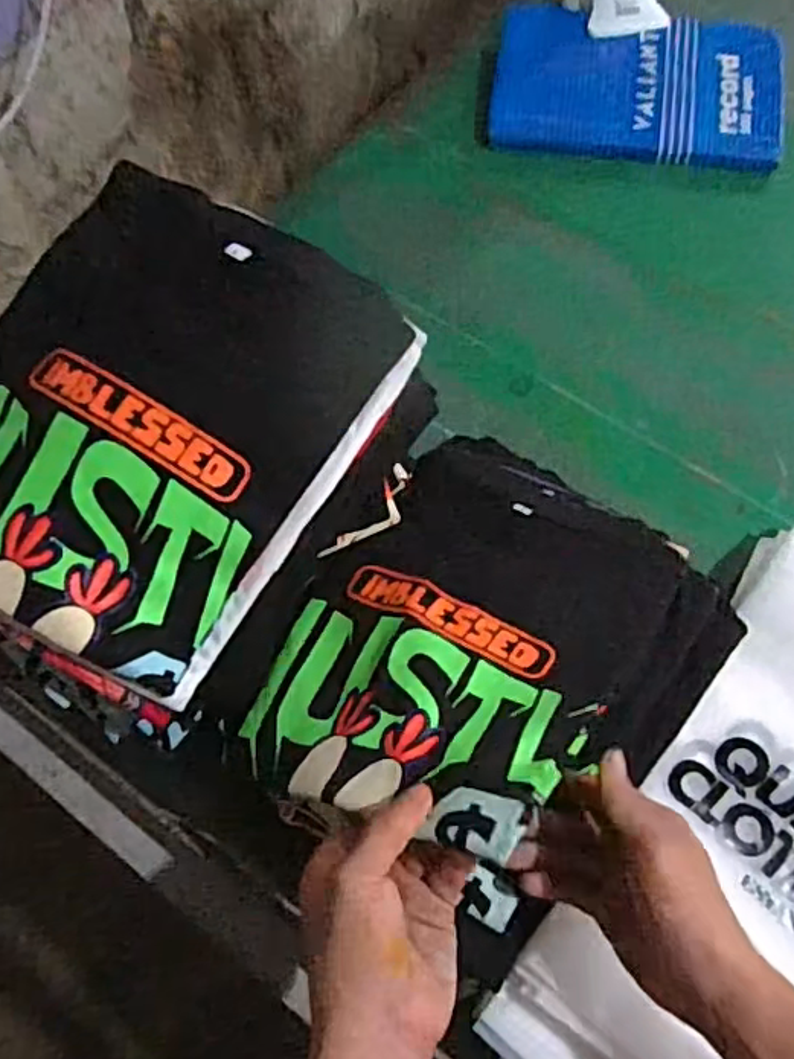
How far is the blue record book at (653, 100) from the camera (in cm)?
84.8
